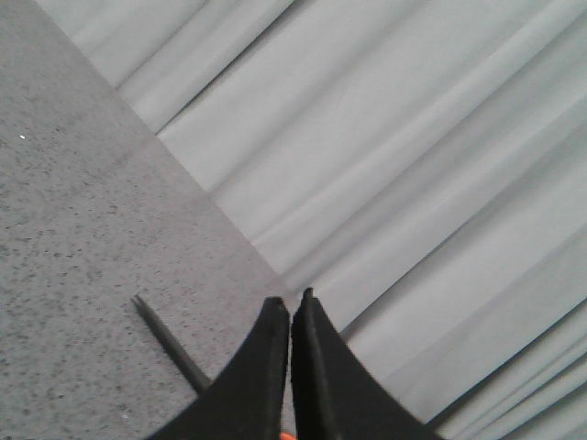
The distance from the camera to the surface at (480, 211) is 26.7 inches.
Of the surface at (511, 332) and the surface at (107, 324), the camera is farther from the surface at (511, 332).
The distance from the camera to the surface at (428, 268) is 27.1 inches.
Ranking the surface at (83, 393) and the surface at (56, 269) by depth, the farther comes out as the surface at (56, 269).
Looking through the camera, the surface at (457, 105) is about 23.7 inches away.
